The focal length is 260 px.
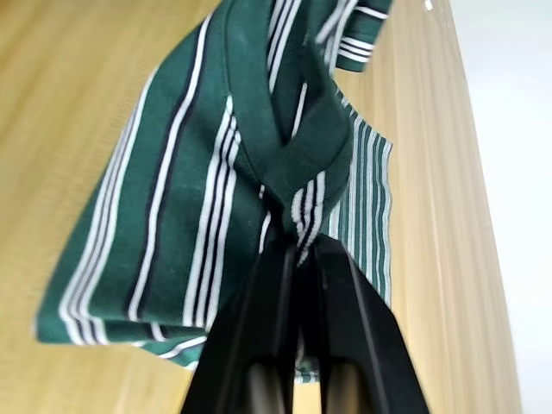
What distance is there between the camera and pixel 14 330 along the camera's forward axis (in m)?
0.110

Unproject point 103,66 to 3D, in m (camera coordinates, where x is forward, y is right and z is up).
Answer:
(0.152, -0.102, 0.090)

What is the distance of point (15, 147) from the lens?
0.397ft

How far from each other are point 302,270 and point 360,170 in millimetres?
232

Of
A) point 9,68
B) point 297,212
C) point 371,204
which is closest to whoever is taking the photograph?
point 297,212

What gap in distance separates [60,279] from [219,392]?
0.112 m

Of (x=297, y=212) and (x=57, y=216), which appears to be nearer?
(x=297, y=212)

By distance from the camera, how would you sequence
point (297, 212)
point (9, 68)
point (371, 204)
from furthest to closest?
point (371, 204)
point (9, 68)
point (297, 212)

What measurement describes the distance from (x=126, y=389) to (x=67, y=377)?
26mm

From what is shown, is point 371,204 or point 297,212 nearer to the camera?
point 297,212

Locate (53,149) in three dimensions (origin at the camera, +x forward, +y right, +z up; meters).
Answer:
(0.130, -0.112, 0.036)

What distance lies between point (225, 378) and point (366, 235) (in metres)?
0.235

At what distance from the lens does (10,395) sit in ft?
0.340

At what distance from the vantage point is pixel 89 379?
120 millimetres

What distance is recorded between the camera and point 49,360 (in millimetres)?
114

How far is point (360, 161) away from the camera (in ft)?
0.942

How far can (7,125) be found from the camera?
0.395 ft

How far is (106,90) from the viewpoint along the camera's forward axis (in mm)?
149

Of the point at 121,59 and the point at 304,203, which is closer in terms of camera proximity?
the point at 304,203

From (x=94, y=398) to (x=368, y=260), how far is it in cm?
22.8

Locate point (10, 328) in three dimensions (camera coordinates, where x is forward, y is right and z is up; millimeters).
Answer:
(109, -115, -45)

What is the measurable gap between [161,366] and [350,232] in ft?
0.611

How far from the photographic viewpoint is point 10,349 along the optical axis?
0.108 metres
